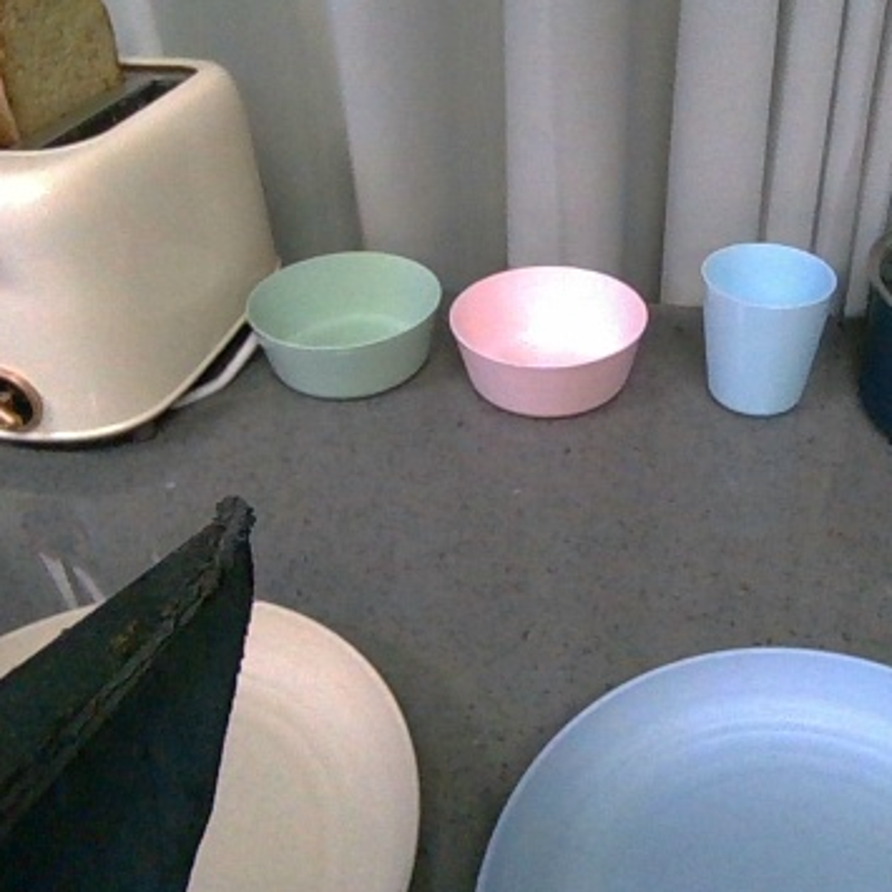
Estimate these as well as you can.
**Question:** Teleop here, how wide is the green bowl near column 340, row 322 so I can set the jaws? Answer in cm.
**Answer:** 10.8 cm.

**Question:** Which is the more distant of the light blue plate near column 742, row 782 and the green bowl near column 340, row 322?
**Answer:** The green bowl.

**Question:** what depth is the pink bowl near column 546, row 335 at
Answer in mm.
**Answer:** 633 mm.

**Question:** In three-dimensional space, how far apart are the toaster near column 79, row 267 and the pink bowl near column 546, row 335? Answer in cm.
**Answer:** 27.0 cm.

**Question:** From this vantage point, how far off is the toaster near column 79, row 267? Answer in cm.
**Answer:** 48.7 cm.

